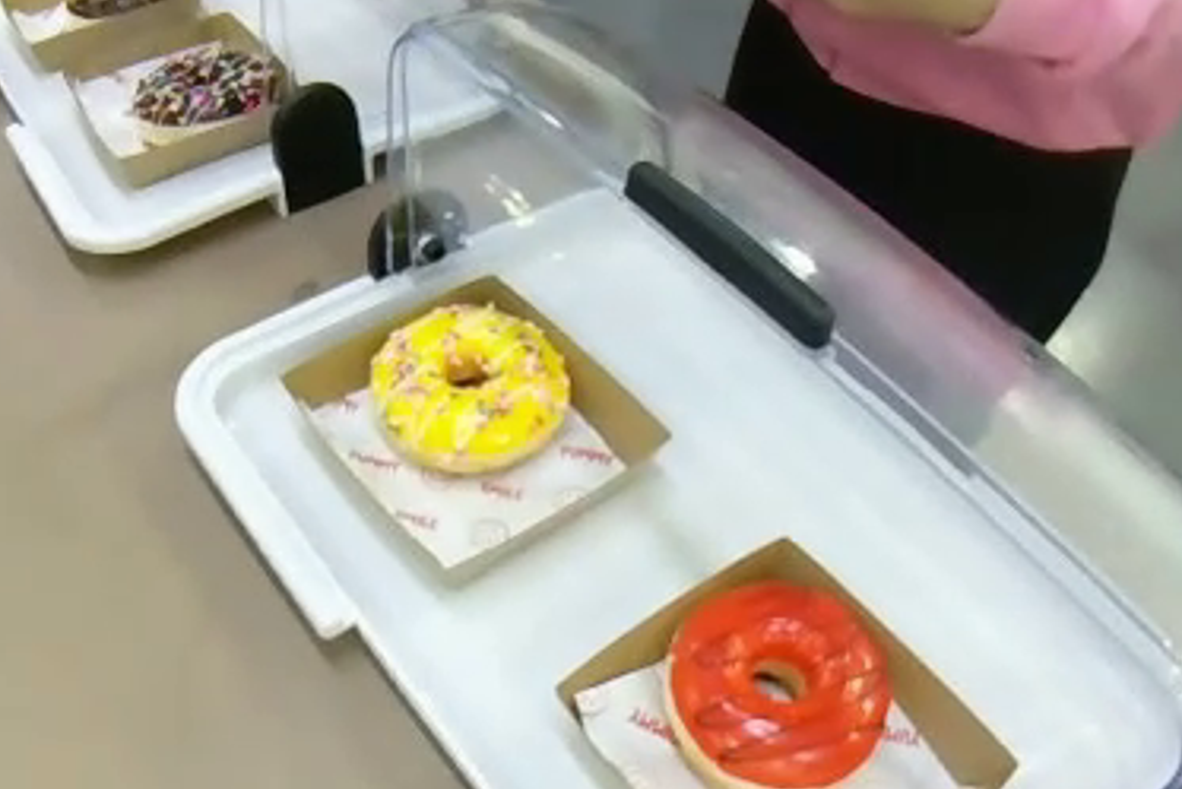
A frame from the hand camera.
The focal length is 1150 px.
**Question:** quick check: the red donut at (774, 676) or the yellow sprinkled donut at (467, 381) closer to cam?
**Answer:** The red donut.

**Question:** Compared to 9 in, is the yellow sprinkled donut at (467, 381) wider?
**Answer:** No.

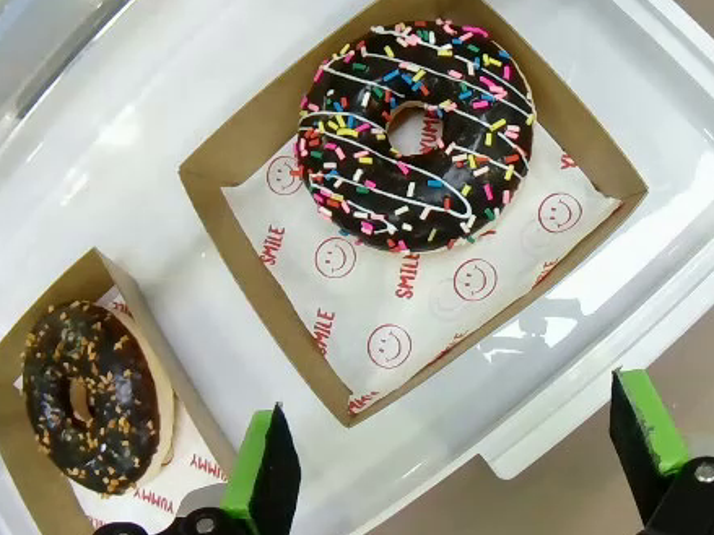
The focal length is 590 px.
**Question:** Compared to 2.2 in, is the chocolate donut at (422, 202) wider?
**Answer:** Yes.

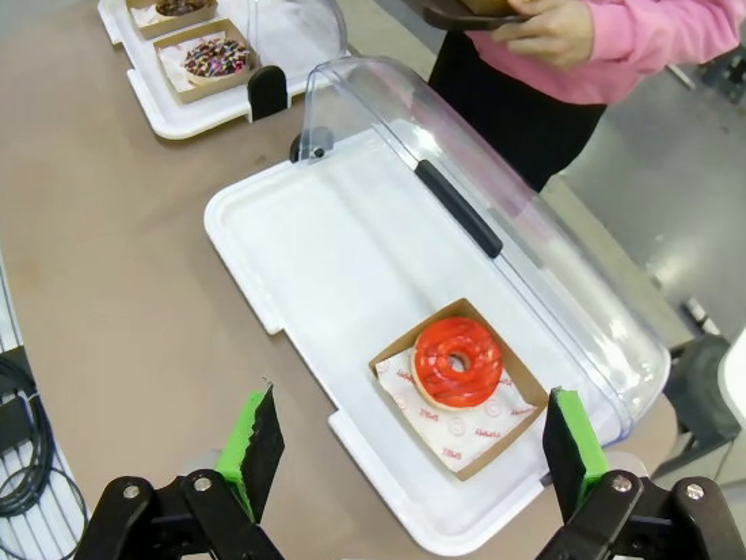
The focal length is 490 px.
**Question:** Compared to 2 in, is the red glazed donut at (463, 339) wider?
**Answer:** Yes.

